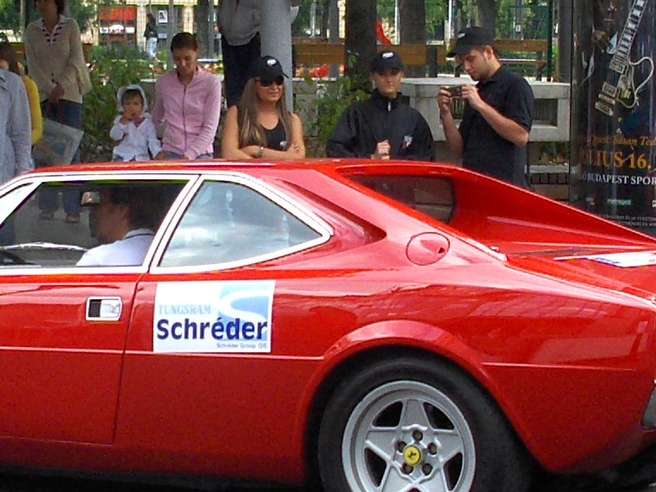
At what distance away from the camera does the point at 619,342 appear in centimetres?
574

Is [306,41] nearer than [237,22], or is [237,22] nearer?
[237,22]

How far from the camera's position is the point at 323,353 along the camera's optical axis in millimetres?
6136

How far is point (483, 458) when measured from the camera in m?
5.90

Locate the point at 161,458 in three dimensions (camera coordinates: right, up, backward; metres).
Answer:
(-0.59, -0.76, -6.51)

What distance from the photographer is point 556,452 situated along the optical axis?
588 cm

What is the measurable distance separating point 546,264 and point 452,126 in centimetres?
419

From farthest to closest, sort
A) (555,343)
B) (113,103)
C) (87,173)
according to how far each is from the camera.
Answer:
(113,103) > (87,173) > (555,343)

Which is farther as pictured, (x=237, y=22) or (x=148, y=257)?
(x=237, y=22)

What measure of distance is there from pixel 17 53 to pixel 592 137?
6.61 meters

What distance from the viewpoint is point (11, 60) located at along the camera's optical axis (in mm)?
12579

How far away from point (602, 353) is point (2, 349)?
2.24 m

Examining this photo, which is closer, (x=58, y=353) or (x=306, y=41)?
(x=58, y=353)

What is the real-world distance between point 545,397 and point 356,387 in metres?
0.64

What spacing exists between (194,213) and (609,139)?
5.81 m

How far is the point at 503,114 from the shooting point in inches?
399

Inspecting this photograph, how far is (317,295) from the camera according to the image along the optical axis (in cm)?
620

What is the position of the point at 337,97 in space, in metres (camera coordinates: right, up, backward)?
(0.07, 1.23, -15.29)

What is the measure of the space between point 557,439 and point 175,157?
706 cm

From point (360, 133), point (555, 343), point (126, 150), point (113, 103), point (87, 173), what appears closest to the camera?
point (555, 343)

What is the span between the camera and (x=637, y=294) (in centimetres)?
587

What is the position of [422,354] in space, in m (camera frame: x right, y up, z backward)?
(0.31, -0.35, -6.04)

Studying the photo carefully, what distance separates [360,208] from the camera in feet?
21.0
